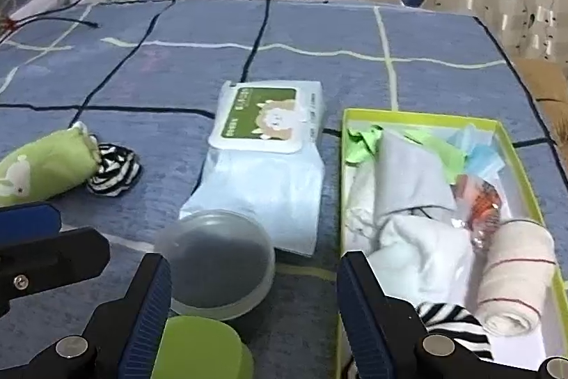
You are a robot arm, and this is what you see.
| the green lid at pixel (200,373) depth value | 18.2 cm. |
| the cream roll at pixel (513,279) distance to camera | 21.6 cm. |
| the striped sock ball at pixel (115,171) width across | 3.5 cm. |
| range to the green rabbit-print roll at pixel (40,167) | 33.5 cm. |
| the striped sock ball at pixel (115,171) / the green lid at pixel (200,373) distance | 19.9 cm. |
